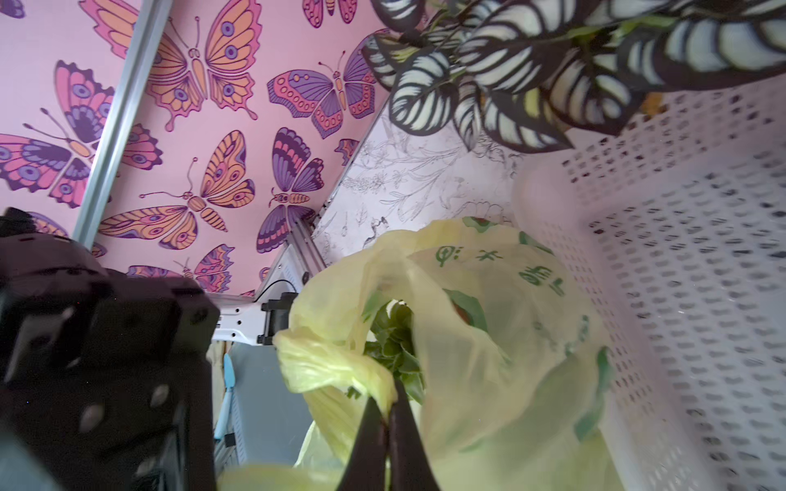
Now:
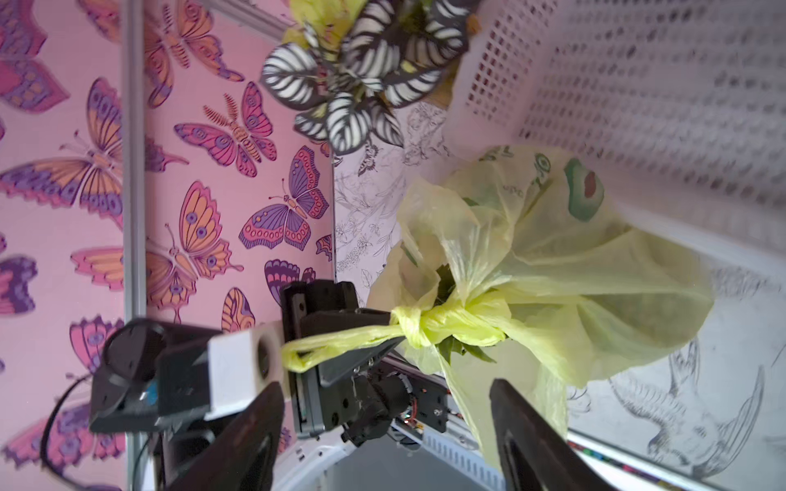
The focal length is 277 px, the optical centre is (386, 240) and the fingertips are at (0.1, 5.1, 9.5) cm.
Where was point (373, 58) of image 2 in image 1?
[499, 62]
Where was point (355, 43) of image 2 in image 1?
[487, 31]
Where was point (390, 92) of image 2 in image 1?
[490, 111]
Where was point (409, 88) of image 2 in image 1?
[516, 131]
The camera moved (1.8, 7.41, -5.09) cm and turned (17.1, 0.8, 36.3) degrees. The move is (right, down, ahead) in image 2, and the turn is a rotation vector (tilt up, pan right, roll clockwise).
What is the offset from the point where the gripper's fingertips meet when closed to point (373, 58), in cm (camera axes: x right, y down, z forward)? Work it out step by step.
Match in image 1: (499, 62)
Lens distortion: small, but non-square pixels can throw off triangulation
Depth: about 21.9 cm
Right of the camera: about -1.0 cm
Down from the camera: about -13.5 cm
From the fingertips = (right, down, depth) - fingertips = (-1.0, -13.5, 21.9) - (0.1, 5.1, 9.5) = (-1.1, -18.6, 12.4) cm
Between the fingers? no
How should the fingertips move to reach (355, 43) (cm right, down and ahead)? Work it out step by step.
Match in image 1: (487, 31)
Lens distortion: small, but non-square pixels can throw off triangulation
Depth: about 20.7 cm
Right of the camera: about -2.3 cm
Down from the camera: about -13.8 cm
From the fingertips = (right, down, depth) - fingertips = (-2.3, -13.8, 20.7) - (0.1, 5.1, 9.5) = (-2.4, -18.9, 11.2) cm
Between the fingers? no
